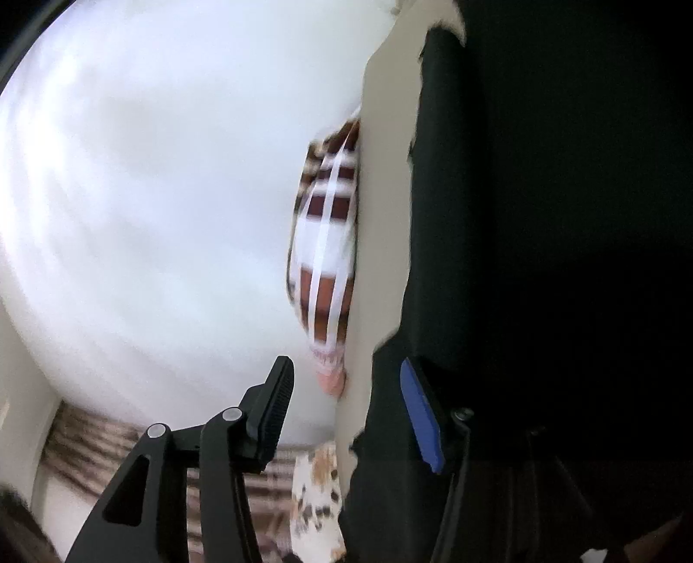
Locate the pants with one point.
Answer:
(541,260)

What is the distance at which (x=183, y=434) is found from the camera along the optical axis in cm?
6.4

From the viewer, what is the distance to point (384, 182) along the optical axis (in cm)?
29.4

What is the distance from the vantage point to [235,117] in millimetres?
462

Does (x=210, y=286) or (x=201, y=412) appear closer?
(x=210, y=286)

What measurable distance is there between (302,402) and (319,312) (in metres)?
0.68

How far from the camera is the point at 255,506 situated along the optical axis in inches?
38.19

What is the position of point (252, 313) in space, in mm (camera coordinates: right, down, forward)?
(-279, 62, 768)

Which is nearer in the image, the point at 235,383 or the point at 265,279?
the point at 265,279

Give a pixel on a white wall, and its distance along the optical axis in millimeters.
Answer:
(152, 195), 527 millimeters

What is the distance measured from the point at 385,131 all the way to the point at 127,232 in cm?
73.5

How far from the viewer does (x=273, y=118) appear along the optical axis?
0.48m

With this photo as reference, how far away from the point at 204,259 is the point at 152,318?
0.34 metres

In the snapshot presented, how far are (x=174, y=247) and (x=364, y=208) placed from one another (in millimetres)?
541

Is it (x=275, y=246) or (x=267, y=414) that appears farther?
(x=275, y=246)

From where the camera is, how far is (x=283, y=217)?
61.5cm

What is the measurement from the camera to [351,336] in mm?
534

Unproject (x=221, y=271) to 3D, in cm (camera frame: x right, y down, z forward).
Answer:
(-34.2, -6.0, 67.9)

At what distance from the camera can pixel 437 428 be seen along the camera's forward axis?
64 millimetres
